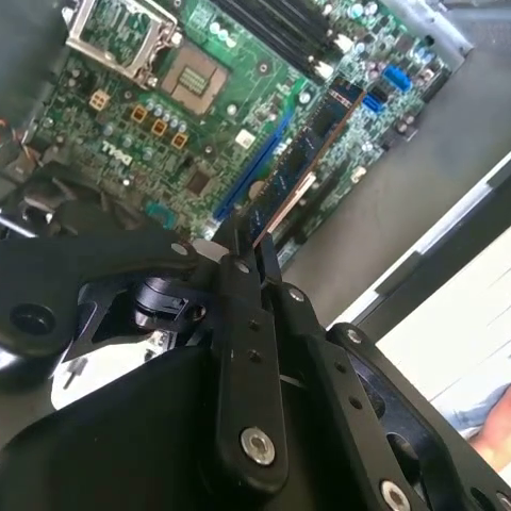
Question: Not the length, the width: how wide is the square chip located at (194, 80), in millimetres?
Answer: My estimate is 39mm.

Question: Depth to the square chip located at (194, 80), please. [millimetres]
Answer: Approximately 318mm.

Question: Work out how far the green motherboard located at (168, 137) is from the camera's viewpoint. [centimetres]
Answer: It's 34.1cm away.

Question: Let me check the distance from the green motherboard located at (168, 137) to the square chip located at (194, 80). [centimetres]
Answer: Roughly 4.9cm.

